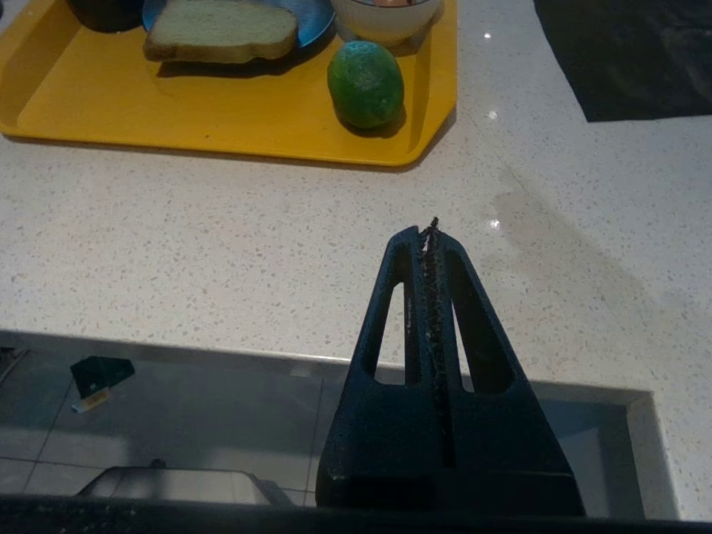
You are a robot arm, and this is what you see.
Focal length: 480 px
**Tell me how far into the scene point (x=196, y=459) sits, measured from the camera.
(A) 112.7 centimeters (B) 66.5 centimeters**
(A) 112.7 centimeters

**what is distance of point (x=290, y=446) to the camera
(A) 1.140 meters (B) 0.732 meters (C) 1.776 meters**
(A) 1.140 meters

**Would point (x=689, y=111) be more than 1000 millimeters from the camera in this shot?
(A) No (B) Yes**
(A) No

